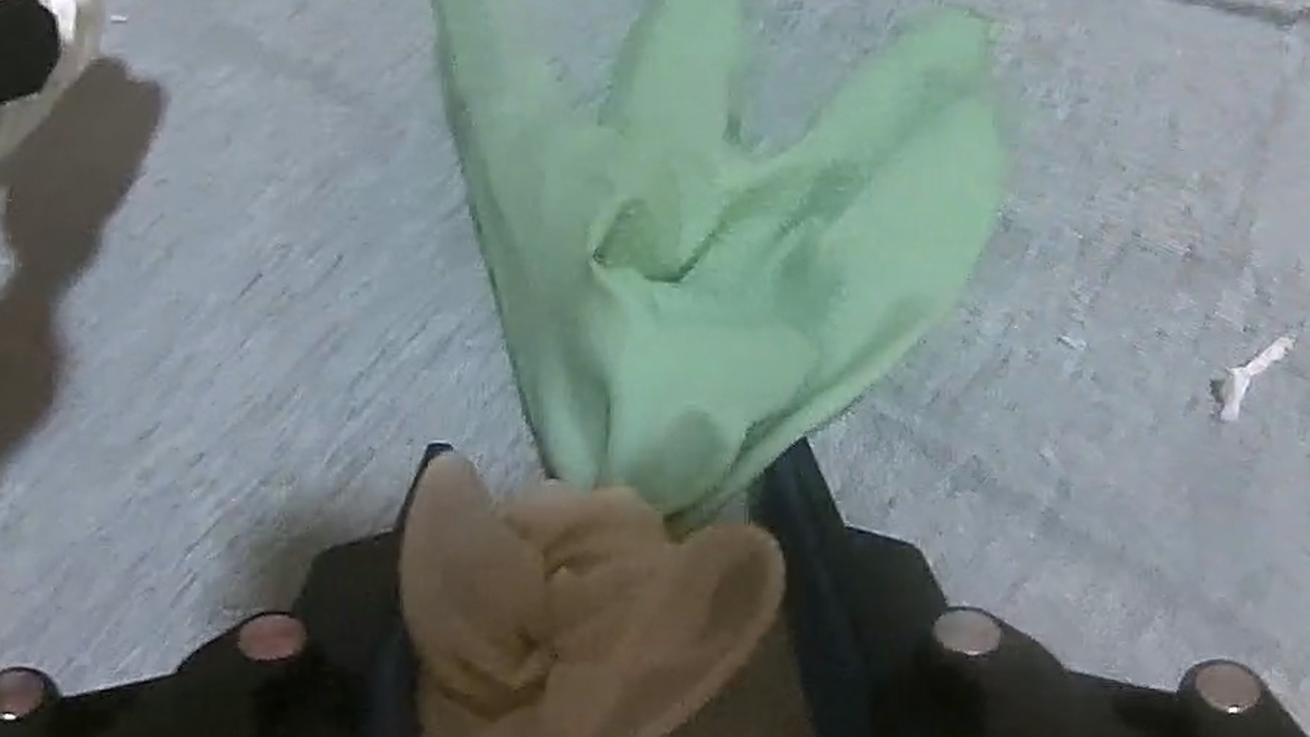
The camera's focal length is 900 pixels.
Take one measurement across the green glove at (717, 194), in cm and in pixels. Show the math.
Real size ≈ 9.6 cm
Edges: (476, 224), (1004, 159)
Size in the image = √((1004 − 476)² + (224 − 159)²) = 532 px
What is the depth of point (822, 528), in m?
0.10
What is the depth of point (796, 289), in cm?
13.8
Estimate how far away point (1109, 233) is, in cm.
14.8
